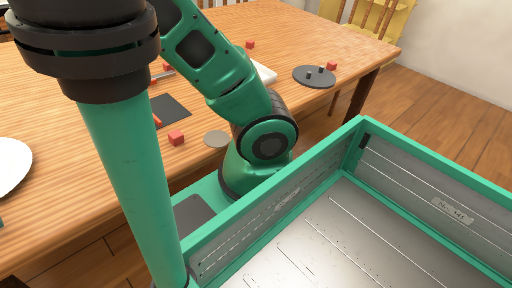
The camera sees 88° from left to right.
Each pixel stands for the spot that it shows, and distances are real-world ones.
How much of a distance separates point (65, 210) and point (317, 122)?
1.878 meters

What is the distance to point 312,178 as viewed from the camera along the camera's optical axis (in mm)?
528

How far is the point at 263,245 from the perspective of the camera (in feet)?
1.596

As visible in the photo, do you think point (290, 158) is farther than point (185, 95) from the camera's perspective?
No

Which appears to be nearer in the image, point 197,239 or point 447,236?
point 197,239

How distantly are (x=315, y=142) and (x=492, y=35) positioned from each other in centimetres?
210.6

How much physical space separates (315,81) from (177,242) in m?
0.991

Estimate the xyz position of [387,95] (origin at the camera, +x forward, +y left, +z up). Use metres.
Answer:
(2.627, -1.300, 0.479)

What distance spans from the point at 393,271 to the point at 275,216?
0.757ft

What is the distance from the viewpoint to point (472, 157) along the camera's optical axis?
2058 mm

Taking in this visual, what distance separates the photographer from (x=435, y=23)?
2778mm

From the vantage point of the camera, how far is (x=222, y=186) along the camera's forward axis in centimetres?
60.7

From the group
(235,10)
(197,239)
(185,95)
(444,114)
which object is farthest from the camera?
(444,114)

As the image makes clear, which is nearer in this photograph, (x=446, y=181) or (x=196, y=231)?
(x=196, y=231)

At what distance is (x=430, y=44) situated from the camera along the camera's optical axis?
288.8 cm

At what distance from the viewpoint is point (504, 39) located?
8.057ft

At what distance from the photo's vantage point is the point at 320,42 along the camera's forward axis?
1.450 metres

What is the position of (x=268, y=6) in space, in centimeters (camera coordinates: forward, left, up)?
(183.3, -8.6, 94.8)

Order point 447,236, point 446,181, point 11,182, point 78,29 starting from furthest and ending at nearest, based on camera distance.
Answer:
point 11,182 > point 447,236 > point 446,181 > point 78,29

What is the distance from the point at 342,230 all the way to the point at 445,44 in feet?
10.332

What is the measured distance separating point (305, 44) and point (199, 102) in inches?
30.09

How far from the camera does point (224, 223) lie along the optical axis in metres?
0.344

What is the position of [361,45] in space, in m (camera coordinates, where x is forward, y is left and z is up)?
(1.478, -0.587, 0.548)
